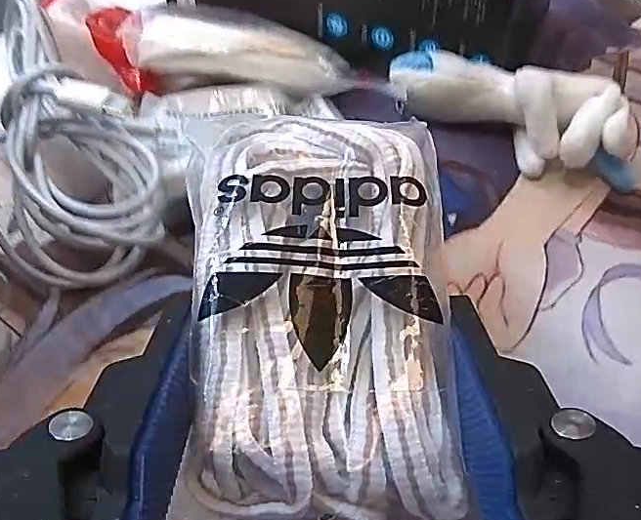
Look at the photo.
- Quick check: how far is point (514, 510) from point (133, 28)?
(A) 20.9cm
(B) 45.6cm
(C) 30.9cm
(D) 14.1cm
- (A)
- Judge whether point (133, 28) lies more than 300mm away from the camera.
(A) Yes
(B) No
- (B)
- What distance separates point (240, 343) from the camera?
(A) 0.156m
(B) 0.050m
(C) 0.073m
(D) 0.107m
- (D)
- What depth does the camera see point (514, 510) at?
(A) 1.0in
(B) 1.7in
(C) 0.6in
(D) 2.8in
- (D)
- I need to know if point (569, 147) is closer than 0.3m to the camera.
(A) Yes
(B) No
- (A)
